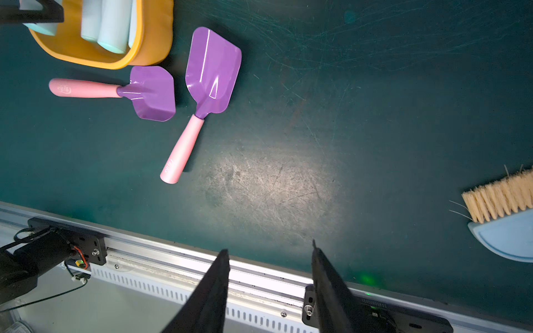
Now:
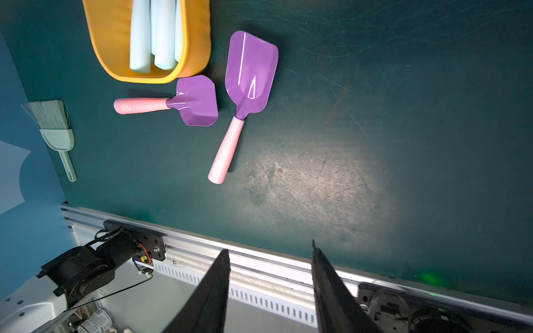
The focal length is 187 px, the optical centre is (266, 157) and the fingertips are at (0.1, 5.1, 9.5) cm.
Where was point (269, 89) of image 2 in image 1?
[231, 91]
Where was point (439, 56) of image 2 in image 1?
[384, 82]
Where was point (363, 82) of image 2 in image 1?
[320, 96]
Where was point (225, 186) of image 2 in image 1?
[180, 187]
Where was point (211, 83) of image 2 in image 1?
[170, 76]
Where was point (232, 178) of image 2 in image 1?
[188, 178]
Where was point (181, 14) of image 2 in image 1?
out of view
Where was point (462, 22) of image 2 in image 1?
[403, 56]
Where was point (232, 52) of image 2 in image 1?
[194, 47]
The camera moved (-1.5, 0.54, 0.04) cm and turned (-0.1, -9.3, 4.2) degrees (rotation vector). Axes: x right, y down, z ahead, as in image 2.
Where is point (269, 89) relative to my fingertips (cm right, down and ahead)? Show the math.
Same point in image 1: (231, 91)
Lens distortion: small
Corrected for the turn = (231, 91) rotated by (0.1, 9.3, -4.2) degrees = (257, 93)
Disparity in x = 257 - 269 = -12 px
Pixels from centre = 257 - 266 = -9 px
Depth = (focal length × move right - pixels from centre × move ahead) / disparity = (187 × (-1.5) - (-9) × 0.04) / (-12) = (-280.5 - (-0.36)) / (-12) = -280.14 / (-12) = 23.3 cm
Right of the camera ≈ 0.4 cm
Down from the camera ≈ -7.9 cm
Offset = (right, down, depth) - fingertips = (0.4, -7.9, 23.3) - (0.1, 5.1, 9.5) = (0.3, -13.0, 13.8) cm
Between the fingers? no
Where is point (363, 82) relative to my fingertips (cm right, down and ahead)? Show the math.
Same point in image 1: (320, 96)
Lens distortion: small
Corrected for the turn = (320, 96) rotated by (0.1, 9.3, -4.2) degrees = (350, 87)
Disparity in x = 350 - 363 = -13 px
Pixels from centre = 350 - 266 = 84 px
Depth = (focal length × move right - pixels from centre × move ahead) / disparity = (187 × (-1.5) - 84 × 0.04) / (-13) = (-280.5 - 3.36) / (-13) = -283.86 / (-13) = 21.8 cm
Right of the camera ≈ 11.3 cm
Down from the camera ≈ -8.2 cm
Offset = (right, down, depth) - fingertips = (11.3, -8.2, 21.8) - (0.1, 5.1, 9.5) = (11.2, -13.3, 12.3) cm
Between the fingers? no
